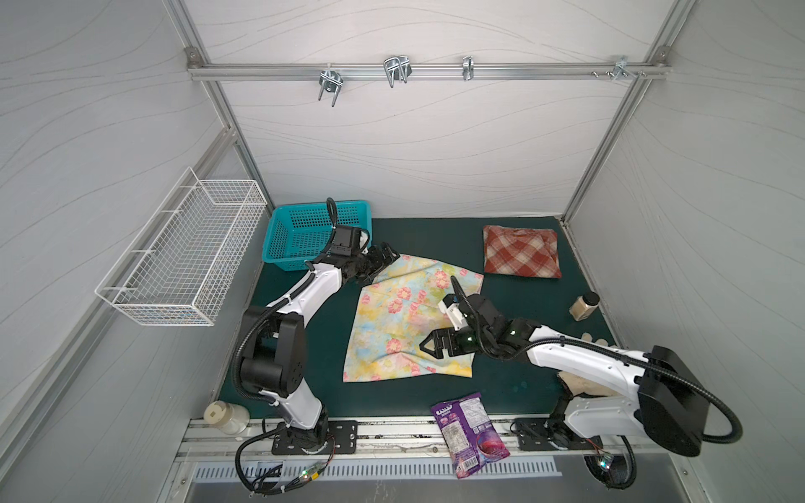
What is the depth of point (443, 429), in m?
0.749
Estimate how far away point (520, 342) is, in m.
0.584
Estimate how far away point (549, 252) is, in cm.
110.4
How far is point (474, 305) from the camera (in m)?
0.628
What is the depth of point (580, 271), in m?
1.104
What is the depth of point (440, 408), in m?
0.782
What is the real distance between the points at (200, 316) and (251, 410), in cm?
35.6
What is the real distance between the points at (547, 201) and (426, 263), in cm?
55.6
